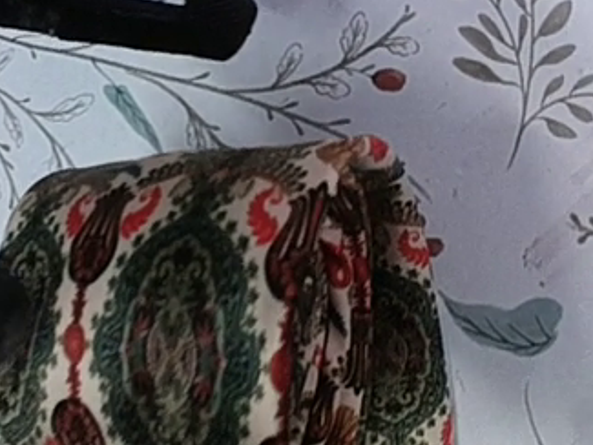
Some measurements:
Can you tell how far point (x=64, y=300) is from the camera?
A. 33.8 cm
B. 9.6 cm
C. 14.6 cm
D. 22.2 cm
B.
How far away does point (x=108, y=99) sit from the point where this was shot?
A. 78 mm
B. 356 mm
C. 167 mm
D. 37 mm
C.
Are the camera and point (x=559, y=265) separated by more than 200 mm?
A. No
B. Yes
A.
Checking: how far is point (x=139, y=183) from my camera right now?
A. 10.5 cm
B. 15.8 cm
A.
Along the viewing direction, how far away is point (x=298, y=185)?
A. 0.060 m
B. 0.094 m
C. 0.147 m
B.
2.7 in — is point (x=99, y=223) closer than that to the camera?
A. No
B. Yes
A.
